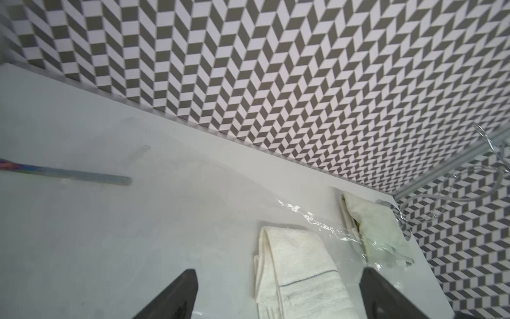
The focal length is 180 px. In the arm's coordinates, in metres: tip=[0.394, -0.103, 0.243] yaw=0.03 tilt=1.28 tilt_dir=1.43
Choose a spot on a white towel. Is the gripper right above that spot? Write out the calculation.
White towel: pixel (298, 273)
Going straight down, the gripper lands at: (178, 314)
Error right in the image ≈ 0.203 m
Error up in the image ≈ 0.070 m
Image right, in the arm's axes = (cos(yaw), sin(yaw)) = (cos(0.03), sin(0.03)) = (1.000, 0.030)
Image up, in the arm's axes = (-sin(yaw), cos(yaw)) = (-0.030, 1.000)
Move = error right · image right + error up · image up = 0.203 · (1.000, 0.030) + 0.070 · (-0.030, 1.000) = (0.201, 0.076) m
Goal = tip + move = (0.394, -0.103) + (0.201, 0.076) = (0.595, -0.027) m
Distance to move = √(0.201² + 0.076²) = 0.215 m
Lined up (within 0.02 m)? 0.215 ≥ 0.02, so no
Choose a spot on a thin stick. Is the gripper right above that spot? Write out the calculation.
Thin stick: pixel (69, 173)
Going straight down, the gripper lands at: (178, 314)
Error right in the image ≈ -0.210 m
Error up in the image ≈ 0.150 m
Image right, in the arm's axes = (cos(yaw), sin(yaw)) = (cos(0.03), sin(0.03)) = (1.000, 0.030)
Image up, in the arm's axes = (-sin(yaw), cos(yaw)) = (-0.030, 1.000)
Move = error right · image right + error up · image up = -0.210 · (1.000, 0.030) + 0.150 · (-0.030, 1.000) = (-0.214, 0.144) m
Goal = tip + move = (0.394, -0.103) + (-0.214, 0.144) = (0.180, 0.041) m
Distance to move = √((-0.214)² + 0.144²) = 0.258 m
Lined up (within 0.02 m)? 0.258 ≥ 0.02, so no
